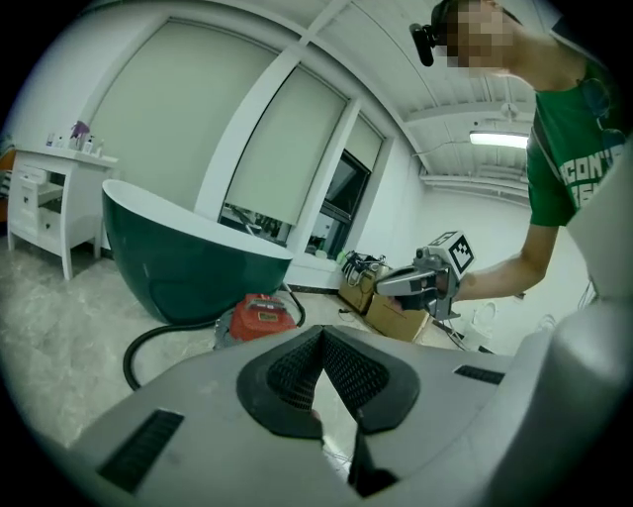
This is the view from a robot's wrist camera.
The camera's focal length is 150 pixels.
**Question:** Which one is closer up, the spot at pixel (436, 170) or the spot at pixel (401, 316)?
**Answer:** The spot at pixel (401, 316)

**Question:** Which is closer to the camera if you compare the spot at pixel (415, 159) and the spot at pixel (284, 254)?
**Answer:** The spot at pixel (284, 254)

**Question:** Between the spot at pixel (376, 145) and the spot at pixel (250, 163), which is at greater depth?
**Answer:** The spot at pixel (376, 145)

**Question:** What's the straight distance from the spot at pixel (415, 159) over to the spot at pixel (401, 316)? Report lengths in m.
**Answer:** 2.69 m

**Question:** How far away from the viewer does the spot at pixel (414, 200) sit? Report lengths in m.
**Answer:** 2.47 m

